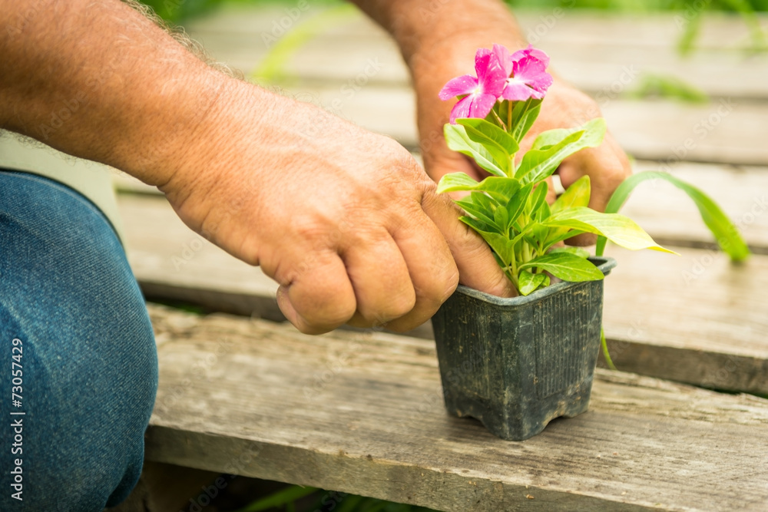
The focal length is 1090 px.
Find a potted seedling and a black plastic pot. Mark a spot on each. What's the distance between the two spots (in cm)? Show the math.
Potted seedling: pixel (531, 250), depth ≈ 50.3 cm
Black plastic pot: pixel (520, 355), depth ≈ 47.5 cm
Gap across the image ≈ 4.7 cm
Depth gap = 50.3 - 47.5 = 2.8 cm
Total distance = √(gap across the image² + depth gap²) = √(4.7² + 2.8²) = 5.5 cm
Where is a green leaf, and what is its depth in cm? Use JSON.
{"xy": [701, 203], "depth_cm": 55.7}
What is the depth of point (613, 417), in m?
0.51
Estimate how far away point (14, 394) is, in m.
0.46
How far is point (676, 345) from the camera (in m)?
0.56
